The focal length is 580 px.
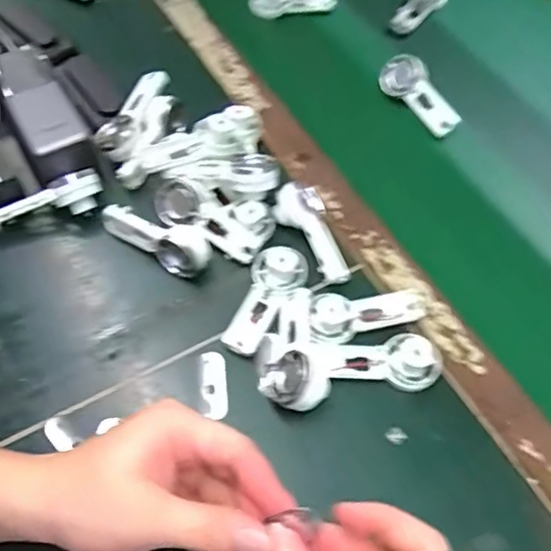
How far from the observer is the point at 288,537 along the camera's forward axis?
283mm

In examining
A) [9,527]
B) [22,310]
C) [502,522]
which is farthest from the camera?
[22,310]

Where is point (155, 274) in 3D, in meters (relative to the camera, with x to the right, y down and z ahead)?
(-0.097, 0.000, 0.466)

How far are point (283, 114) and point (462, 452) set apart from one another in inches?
13.71

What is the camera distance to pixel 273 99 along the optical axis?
589mm

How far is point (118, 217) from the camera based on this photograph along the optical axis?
470 millimetres

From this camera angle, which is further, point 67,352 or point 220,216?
point 220,216

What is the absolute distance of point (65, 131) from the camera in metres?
0.478

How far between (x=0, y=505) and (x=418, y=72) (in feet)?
1.706

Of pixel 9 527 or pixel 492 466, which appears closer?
pixel 9 527

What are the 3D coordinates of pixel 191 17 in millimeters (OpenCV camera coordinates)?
(-92, -283, 638)

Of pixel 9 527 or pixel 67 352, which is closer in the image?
pixel 9 527

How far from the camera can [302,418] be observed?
0.426 meters

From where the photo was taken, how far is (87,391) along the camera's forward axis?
415 millimetres

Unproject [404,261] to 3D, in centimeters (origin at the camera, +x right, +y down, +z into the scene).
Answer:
(10.8, -1.1, 49.5)

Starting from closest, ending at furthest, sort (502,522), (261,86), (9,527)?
(9,527) → (502,522) → (261,86)

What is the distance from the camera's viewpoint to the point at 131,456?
0.286 meters

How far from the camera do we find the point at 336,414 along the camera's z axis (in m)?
0.424

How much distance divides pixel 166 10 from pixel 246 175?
0.307m

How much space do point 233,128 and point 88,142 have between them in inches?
4.85

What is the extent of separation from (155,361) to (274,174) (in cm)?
17.4

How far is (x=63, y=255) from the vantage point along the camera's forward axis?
472mm

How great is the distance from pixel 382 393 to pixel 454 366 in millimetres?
61
